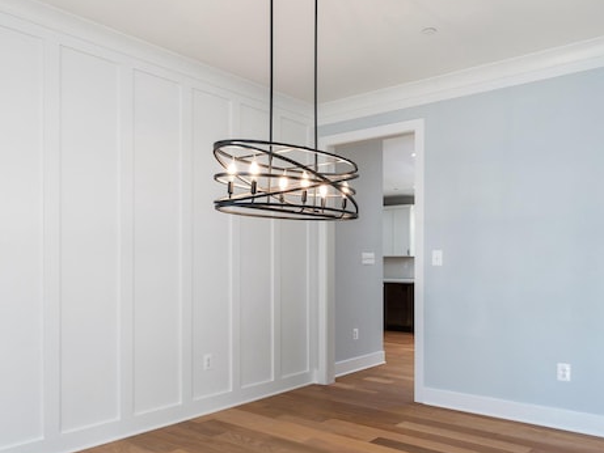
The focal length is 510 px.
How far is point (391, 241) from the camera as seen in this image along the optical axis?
991 centimetres

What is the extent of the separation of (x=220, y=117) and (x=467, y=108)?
2005mm

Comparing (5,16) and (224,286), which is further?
(224,286)

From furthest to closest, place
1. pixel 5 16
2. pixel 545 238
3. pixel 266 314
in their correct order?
pixel 266 314 → pixel 545 238 → pixel 5 16

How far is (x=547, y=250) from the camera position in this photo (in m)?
3.64

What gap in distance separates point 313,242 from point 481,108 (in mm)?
2001

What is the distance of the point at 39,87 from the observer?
3.23 meters

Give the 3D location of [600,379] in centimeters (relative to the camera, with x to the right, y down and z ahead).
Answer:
(206, 105, 334)

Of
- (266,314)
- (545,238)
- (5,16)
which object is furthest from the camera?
(266,314)

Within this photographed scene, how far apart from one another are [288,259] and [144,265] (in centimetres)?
151

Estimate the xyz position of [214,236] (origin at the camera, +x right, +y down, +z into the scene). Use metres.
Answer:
(-0.70, 0.08, 4.17)

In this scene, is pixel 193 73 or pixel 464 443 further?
pixel 193 73

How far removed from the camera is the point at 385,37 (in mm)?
3516

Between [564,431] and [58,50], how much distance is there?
418 centimetres

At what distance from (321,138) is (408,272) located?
17.3 ft

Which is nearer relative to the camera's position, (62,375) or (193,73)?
(62,375)

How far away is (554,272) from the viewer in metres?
3.60

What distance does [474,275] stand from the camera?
3.99 m

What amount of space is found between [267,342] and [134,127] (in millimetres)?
2120

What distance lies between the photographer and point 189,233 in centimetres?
398

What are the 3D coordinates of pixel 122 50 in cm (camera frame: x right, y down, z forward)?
(-121, -119, 363)

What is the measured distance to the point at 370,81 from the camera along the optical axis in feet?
14.4

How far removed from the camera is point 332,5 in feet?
10.2
